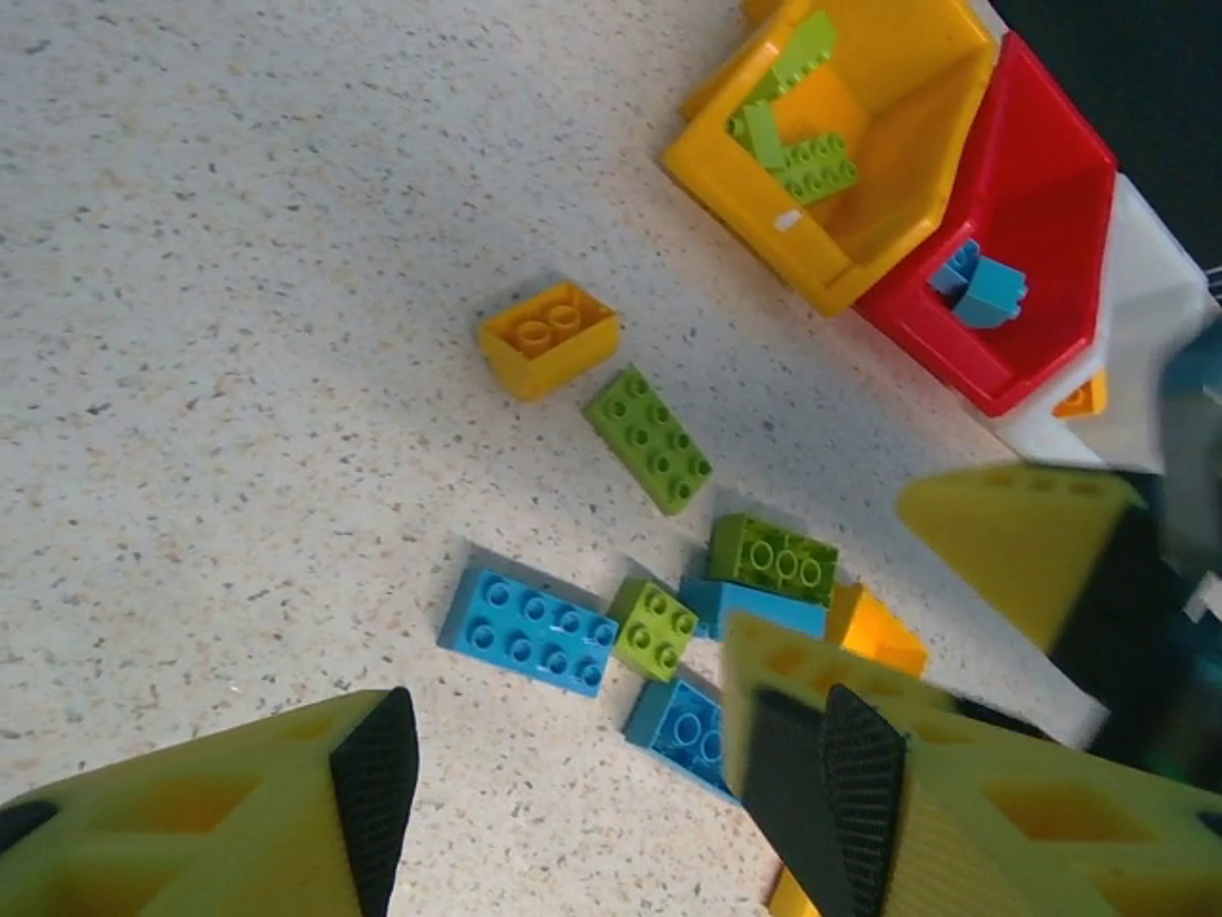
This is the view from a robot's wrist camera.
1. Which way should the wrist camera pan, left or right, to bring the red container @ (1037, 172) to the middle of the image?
right
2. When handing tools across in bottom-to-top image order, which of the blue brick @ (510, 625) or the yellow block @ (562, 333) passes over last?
the yellow block
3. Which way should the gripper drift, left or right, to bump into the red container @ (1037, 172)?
right
